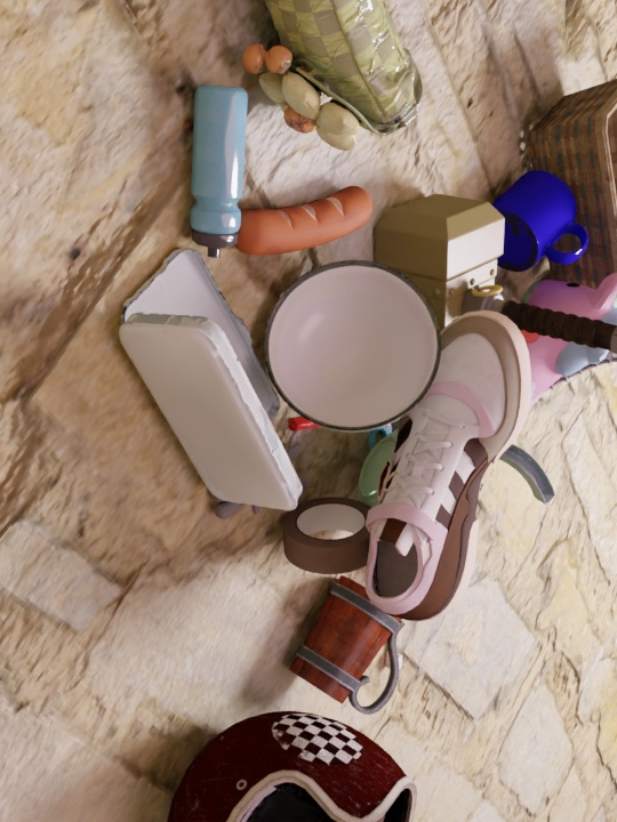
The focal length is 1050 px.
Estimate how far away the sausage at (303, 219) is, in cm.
90.2
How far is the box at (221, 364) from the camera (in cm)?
84.1
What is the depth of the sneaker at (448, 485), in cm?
93.2
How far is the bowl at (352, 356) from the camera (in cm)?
93.4
